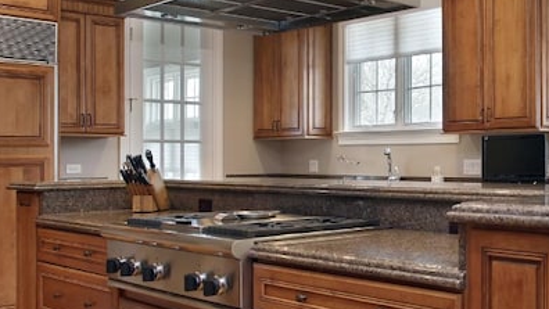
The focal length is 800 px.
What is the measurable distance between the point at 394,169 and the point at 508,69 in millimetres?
1465

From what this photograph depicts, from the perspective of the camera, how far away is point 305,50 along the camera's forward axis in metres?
7.02

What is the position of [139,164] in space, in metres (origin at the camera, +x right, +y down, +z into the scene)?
(-0.62, 0.05, 3.83)

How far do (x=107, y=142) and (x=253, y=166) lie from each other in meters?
1.44

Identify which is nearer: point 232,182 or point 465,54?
point 232,182

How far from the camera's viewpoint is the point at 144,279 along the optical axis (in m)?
2.76

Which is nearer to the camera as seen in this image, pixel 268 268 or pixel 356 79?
pixel 268 268

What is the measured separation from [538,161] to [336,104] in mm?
2150

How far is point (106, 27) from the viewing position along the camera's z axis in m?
6.23

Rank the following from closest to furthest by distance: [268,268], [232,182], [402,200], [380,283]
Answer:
[380,283], [268,268], [402,200], [232,182]

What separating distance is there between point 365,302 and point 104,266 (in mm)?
1541

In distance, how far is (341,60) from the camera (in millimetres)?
6933

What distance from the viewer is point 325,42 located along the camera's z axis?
23.0 feet

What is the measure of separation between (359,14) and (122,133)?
3.04 m

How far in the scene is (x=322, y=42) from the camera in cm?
699

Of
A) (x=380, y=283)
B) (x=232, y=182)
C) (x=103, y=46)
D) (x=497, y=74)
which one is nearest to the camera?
(x=380, y=283)

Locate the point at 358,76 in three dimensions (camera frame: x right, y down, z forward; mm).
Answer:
(724, -660, 6861)

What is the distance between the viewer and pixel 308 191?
307 centimetres

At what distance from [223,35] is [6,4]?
214 cm

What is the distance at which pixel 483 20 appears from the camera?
5.31m

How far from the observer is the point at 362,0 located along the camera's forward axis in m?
3.36

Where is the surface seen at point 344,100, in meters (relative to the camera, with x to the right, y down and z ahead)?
(0.61, -0.46, 6.90)
